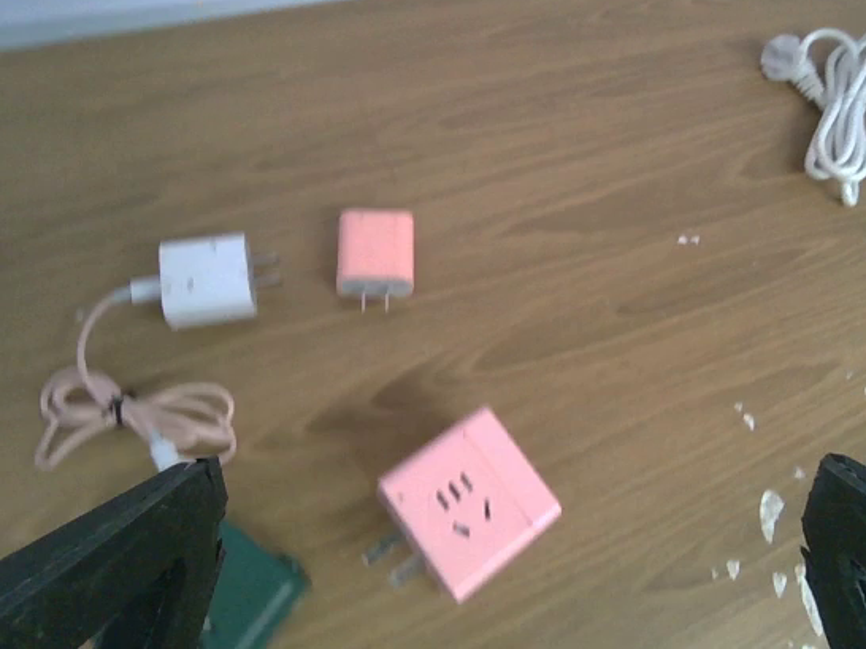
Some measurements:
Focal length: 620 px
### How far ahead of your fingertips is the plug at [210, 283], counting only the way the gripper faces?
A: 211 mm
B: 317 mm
A

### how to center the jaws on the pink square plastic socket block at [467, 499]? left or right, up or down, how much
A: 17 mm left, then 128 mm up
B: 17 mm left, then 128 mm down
B

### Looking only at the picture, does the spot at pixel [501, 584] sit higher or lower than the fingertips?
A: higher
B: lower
B

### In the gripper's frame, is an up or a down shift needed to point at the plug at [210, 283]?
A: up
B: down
B

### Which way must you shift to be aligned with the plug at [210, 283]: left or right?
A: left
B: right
A

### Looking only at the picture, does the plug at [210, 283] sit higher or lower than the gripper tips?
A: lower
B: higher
B

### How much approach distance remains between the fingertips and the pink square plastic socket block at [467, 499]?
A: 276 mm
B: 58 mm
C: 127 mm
C

